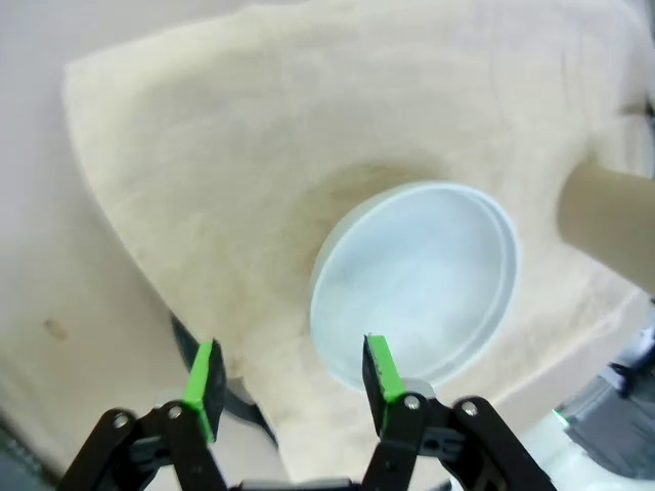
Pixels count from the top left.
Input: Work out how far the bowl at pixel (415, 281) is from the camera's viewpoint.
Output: 19.7 centimetres, roughly.
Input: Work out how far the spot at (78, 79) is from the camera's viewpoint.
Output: 14.0 centimetres, roughly.
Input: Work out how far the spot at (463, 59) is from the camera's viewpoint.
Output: 17.4 centimetres, roughly.
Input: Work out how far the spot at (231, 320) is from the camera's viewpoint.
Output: 18.4 centimetres, roughly.
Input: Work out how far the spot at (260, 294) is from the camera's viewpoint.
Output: 19.1 centimetres, roughly.
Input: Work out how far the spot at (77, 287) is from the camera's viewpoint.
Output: 17.9 centimetres, roughly.
